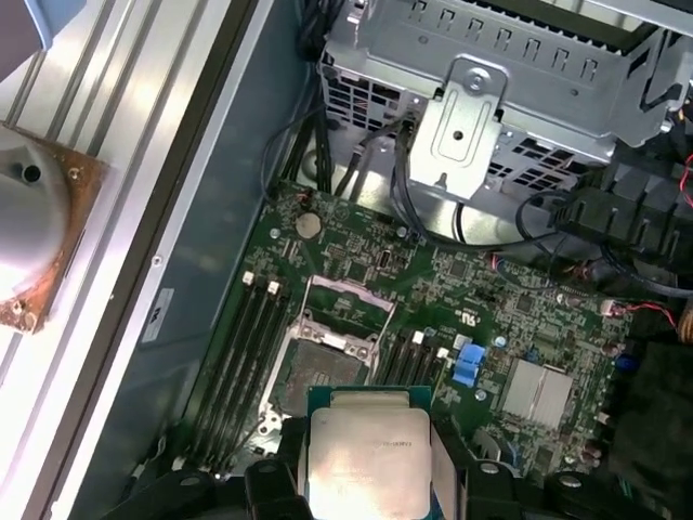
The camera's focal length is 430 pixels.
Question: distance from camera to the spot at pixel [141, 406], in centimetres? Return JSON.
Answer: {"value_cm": 25.4}

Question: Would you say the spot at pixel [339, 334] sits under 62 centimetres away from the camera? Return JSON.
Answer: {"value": true}

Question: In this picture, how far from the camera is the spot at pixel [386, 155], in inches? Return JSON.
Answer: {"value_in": 14.2}

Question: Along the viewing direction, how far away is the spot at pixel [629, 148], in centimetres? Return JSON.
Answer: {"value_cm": 26.1}

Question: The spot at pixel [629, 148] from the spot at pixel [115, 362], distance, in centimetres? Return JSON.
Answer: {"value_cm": 30.8}

